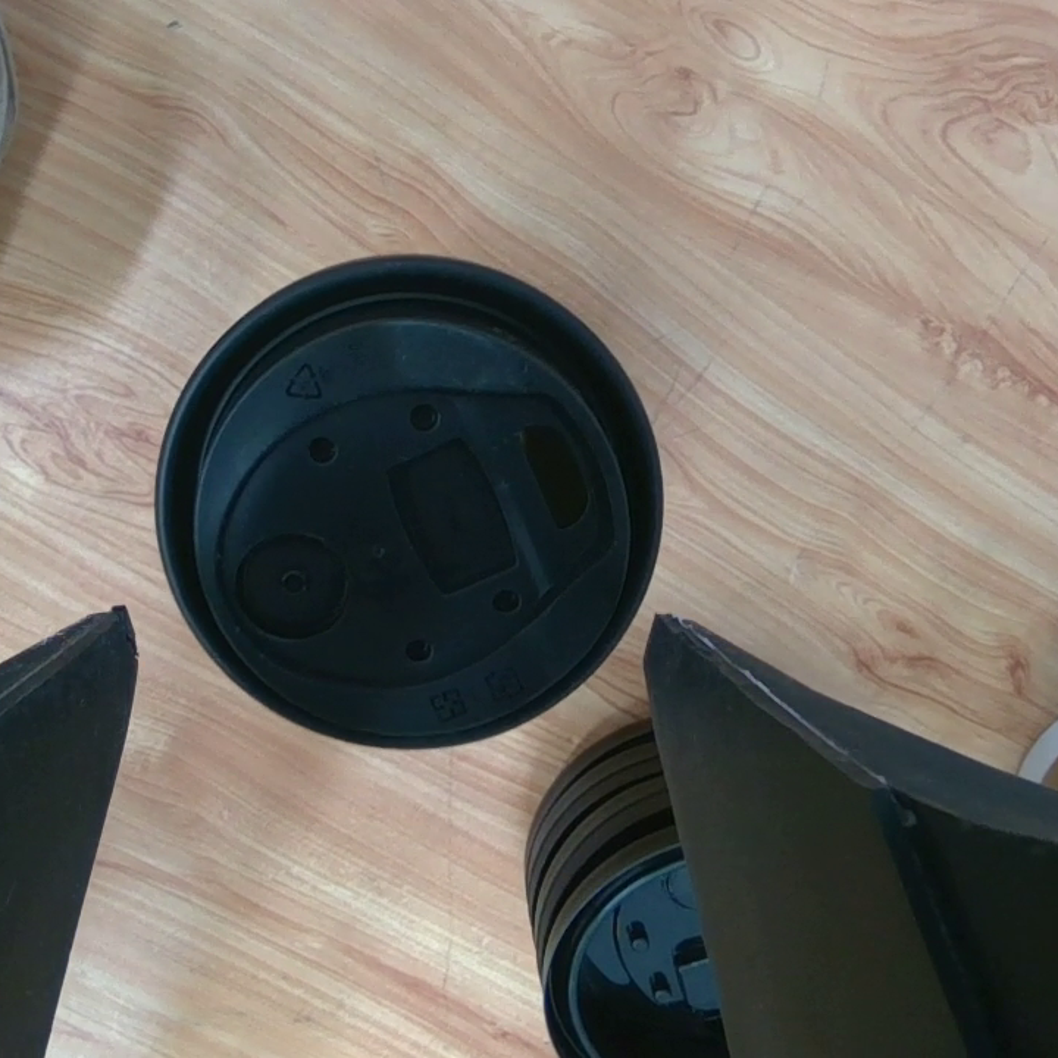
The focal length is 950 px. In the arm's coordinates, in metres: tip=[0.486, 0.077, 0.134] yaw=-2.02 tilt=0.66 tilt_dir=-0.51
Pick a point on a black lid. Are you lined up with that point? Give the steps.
Black lid: pixel (407, 475)
Going straight down, the gripper lands at: (386, 613)
Gap right in the picture ~ 0.004 m
Gap up in the picture ~ 0.024 m
Picture right, in the arm's axes = (cos(yaw), sin(yaw)) = (cos(-2.02), sin(-2.02)) = (-0.434, -0.901)
Picture up, in the arm's axes = (-sin(yaw), cos(yaw)) = (0.901, -0.434)
Move = gap right * picture right + gap up * picture up = 0.004 * (-0.434, -0.901) + 0.024 * (0.901, -0.434) = (0.020, -0.014) m
New position = tip + move = (0.486, 0.077) + (0.020, -0.014) = (0.506, 0.063) m
Distance to move = sqrt(0.020**2 + (-0.014)**2) = 0.024 m
Lined up (within 0.02 m)? 0.024 >= 0.02, so no
